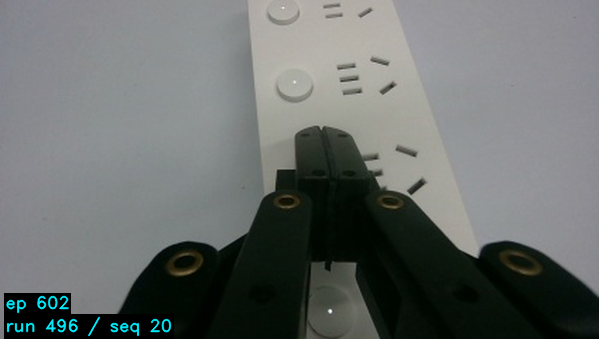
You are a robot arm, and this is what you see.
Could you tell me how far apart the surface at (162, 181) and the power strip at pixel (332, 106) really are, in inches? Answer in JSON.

{"value_in": 3.5}

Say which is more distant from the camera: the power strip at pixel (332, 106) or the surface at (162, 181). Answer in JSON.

{"value": "surface at (162, 181)"}

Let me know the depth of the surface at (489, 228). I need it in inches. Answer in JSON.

{"value_in": 5.3}

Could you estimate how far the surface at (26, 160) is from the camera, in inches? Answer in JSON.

{"value_in": 6.2}

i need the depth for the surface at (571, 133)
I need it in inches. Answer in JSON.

{"value_in": 5.9}

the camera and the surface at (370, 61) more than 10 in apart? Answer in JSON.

{"value": false}

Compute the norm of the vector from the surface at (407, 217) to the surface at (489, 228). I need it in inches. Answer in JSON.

{"value_in": 3.5}

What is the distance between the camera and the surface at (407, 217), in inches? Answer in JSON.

{"value_in": 2.8}

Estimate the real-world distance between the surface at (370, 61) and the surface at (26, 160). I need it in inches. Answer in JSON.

{"value_in": 7.0}

